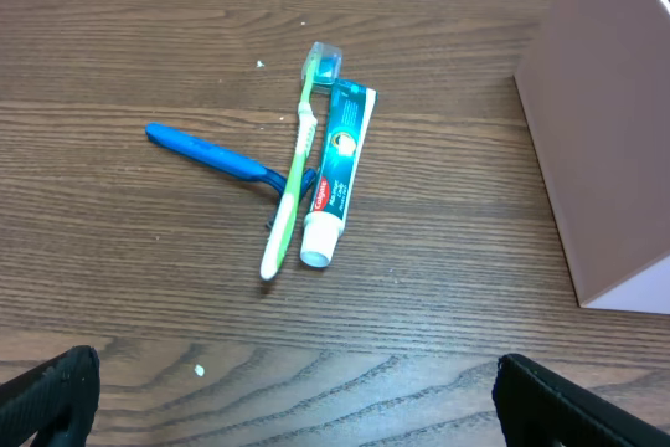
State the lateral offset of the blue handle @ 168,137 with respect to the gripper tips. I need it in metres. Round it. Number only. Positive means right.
-0.08
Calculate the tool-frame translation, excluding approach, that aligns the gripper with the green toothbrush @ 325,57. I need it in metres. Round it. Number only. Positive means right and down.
[0.02, -0.05]
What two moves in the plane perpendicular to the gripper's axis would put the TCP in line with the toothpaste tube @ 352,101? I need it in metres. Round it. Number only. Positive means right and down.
[0.03, -0.03]
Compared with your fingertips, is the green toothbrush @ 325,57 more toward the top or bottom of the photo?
Top.
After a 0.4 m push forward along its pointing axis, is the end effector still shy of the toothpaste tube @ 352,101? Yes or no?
No.
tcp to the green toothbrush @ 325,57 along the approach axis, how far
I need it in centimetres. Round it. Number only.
25
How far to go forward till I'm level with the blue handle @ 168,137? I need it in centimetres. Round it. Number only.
18
